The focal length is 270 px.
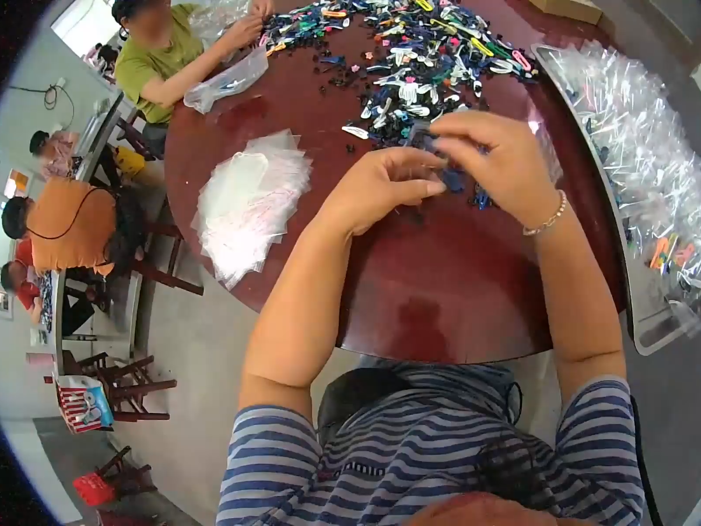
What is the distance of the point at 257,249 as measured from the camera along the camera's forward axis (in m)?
0.368

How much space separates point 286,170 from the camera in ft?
1.266

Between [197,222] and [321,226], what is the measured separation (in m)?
0.273

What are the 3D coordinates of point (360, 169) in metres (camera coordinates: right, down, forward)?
(0.009, -0.094, 0.263)

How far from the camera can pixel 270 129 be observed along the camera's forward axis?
43.3 cm

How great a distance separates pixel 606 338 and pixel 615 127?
1.218ft

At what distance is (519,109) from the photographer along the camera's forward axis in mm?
385

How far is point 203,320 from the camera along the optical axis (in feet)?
4.030

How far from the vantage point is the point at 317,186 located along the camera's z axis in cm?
37.4

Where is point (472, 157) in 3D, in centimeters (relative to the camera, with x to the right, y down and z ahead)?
(9.9, -8.9, 19.6)

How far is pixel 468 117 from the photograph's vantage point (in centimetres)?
19.0

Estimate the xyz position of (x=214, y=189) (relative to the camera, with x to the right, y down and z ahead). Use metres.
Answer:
(-0.230, -0.121, 0.400)

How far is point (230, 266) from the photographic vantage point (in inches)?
14.61

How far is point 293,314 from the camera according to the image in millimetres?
280

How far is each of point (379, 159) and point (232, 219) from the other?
24.4 centimetres
